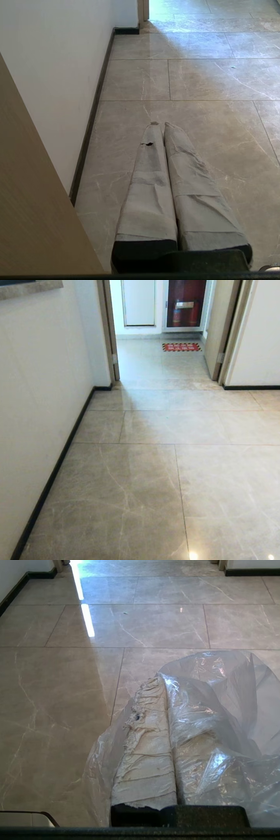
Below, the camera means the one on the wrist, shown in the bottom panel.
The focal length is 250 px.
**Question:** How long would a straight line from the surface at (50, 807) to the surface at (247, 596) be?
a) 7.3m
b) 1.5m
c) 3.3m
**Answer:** b

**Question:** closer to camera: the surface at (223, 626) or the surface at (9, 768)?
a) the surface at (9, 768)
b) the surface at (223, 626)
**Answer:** a

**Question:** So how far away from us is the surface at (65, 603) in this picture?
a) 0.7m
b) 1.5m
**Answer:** b

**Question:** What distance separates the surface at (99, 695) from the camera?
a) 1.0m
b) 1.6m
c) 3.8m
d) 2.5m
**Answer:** a

